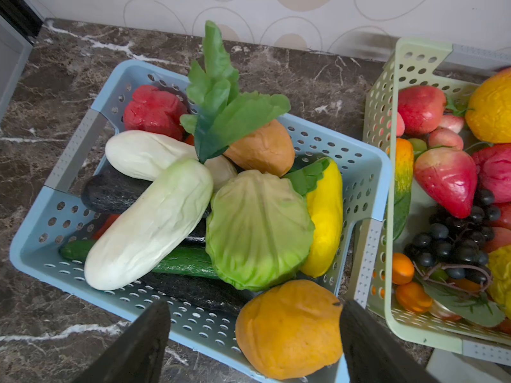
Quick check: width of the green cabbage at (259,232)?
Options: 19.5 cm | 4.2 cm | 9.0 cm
9.0 cm
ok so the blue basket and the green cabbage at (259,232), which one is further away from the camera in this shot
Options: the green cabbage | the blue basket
the blue basket
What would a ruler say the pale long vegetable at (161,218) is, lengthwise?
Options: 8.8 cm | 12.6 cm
12.6 cm
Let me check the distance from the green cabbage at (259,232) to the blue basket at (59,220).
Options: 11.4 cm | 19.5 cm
19.5 cm
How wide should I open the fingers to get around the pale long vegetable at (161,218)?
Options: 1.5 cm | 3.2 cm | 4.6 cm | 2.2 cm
4.6 cm
